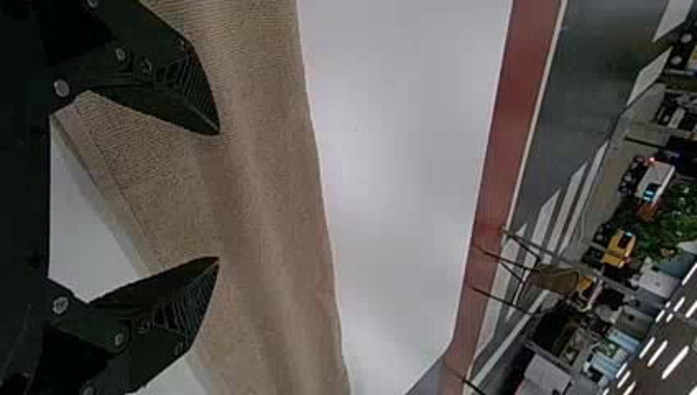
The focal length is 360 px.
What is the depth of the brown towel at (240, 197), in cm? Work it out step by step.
Real size ≈ 16.3 cm
Edge pixels: (115, 215), (320, 186)
Size in the image = √((320 - 115)² + (215 - 186)²) = 207 px
Depth = focal length · real size / size in the image = 360 · 16.3 / 207 = 28.3 cm
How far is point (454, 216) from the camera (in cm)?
58.6
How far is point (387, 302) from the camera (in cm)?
54.0
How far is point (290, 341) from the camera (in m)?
0.377
